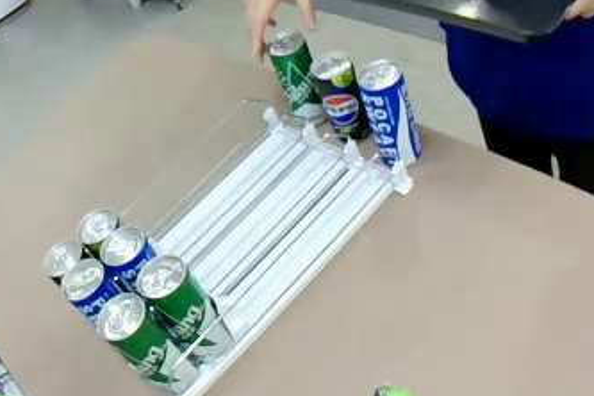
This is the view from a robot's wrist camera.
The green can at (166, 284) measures 5.2 centimetres across.
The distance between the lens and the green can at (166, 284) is 60.7 centimetres.
